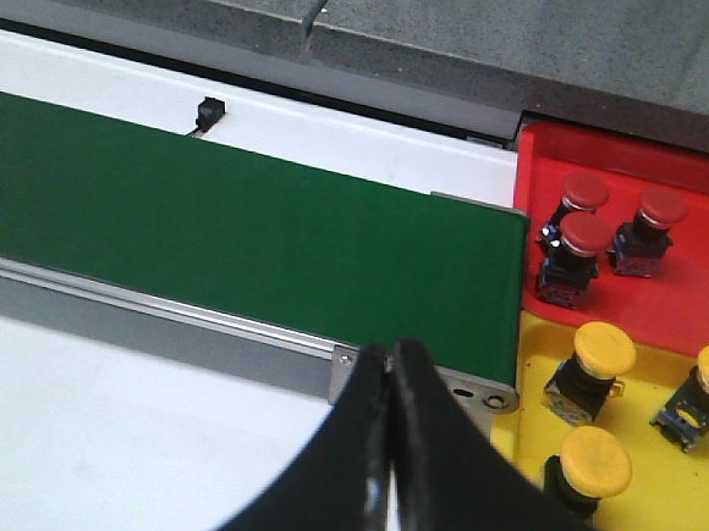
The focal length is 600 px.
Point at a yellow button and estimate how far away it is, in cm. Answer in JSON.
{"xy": [595, 462], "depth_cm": 31.9}
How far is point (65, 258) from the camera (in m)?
0.380
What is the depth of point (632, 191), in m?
0.599
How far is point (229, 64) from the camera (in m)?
0.639
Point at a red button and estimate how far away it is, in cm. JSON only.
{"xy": [584, 189], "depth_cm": 47.3}
